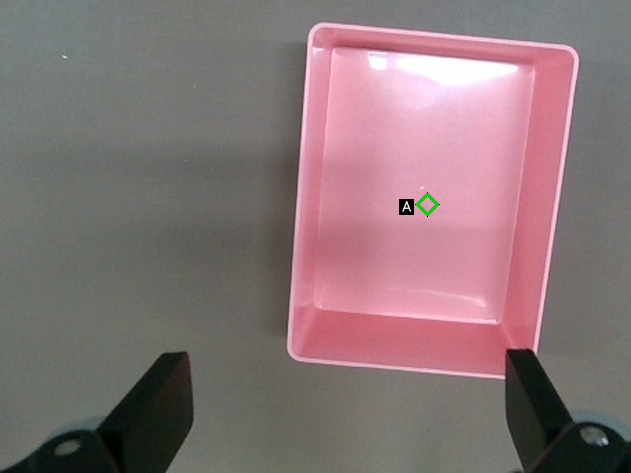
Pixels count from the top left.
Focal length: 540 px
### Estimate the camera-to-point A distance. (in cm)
59.0 cm

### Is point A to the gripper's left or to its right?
Right

